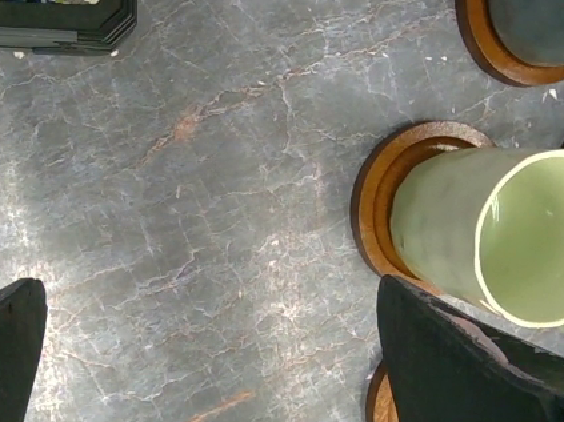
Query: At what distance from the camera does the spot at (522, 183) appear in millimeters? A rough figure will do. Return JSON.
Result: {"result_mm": 338}
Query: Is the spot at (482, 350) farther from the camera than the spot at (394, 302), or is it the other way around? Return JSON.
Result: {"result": "spot at (394, 302)"}
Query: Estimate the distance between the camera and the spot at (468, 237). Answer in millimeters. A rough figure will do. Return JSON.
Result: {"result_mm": 282}
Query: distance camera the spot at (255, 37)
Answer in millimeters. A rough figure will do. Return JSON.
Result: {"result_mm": 330}
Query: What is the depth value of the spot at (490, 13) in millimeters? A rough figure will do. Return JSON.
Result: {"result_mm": 366}
